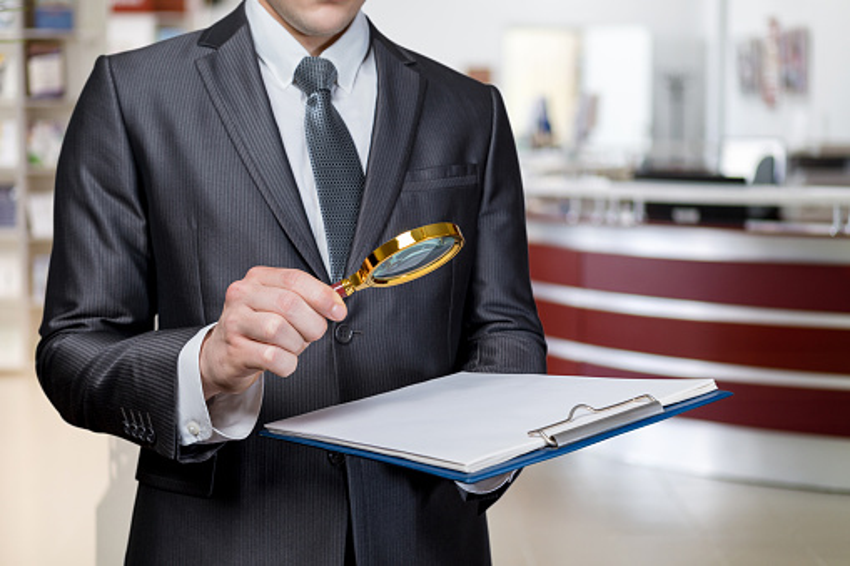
What depth does the camera see the suit sleeve at pixel (107, 288) at? Answer: 1.44 m.
Tell me how far into the scene the white shirt cuff at pixel (217, 408) sits, measured from the camera. Answer: Estimated at 1.37 m.
For my lab report, what is the width of the white shirt cuff at pixel (217, 408)? Answer: Around 0.08 m, I'd say.
Longest visible extent of the magnifier glass lens at pixel (414, 257)? Answer: About 0.07 m, I think.
